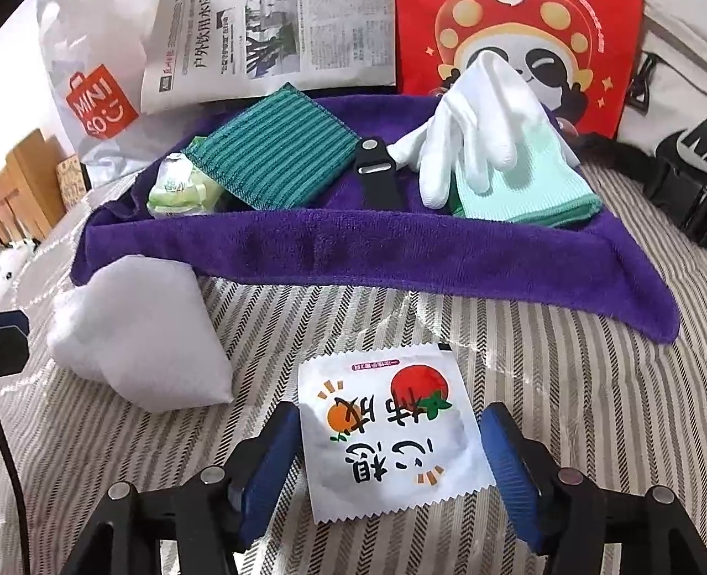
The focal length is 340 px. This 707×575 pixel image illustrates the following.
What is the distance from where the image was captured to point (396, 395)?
12.1cm

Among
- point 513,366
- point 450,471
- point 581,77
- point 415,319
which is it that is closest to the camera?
point 450,471

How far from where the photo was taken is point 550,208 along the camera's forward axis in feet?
0.468

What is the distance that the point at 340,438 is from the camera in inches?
4.46

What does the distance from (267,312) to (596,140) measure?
1.060 ft

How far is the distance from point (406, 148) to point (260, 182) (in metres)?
0.097

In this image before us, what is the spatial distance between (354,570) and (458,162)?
195 mm

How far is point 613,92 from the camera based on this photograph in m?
0.212

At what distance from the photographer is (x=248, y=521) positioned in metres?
0.062

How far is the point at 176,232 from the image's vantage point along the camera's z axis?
0.170m

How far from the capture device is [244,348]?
150mm

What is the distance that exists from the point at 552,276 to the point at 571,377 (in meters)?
0.046

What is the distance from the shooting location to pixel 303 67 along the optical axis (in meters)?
0.290

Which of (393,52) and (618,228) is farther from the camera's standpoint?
(393,52)

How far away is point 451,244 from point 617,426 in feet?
0.346

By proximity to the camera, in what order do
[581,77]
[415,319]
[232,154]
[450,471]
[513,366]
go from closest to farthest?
[450,471], [513,366], [415,319], [232,154], [581,77]

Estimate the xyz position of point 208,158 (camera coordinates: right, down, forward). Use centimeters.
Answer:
(-9.2, -8.1, 18.8)

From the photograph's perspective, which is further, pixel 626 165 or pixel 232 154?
pixel 626 165

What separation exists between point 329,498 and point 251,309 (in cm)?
9.9

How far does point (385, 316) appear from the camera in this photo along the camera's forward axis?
0.152 m

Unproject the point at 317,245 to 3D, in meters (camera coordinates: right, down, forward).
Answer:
(-0.017, -0.019, 0.155)

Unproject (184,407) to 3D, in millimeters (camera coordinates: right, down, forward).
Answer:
(-75, 49, 128)

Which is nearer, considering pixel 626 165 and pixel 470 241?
pixel 470 241
